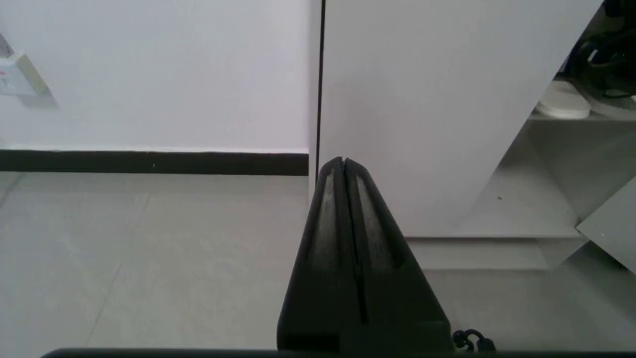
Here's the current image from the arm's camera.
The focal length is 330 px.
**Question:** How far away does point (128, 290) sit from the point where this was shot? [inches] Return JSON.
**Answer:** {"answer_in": 23.5}

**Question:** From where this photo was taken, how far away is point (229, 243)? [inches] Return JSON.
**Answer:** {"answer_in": 26.2}

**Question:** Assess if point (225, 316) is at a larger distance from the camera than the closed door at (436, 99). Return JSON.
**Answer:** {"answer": true}

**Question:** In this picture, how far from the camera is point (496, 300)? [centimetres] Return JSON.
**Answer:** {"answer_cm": 61.7}

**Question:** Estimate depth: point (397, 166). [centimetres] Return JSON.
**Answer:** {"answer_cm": 41.9}

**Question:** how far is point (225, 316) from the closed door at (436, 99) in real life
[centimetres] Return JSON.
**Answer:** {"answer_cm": 49.9}

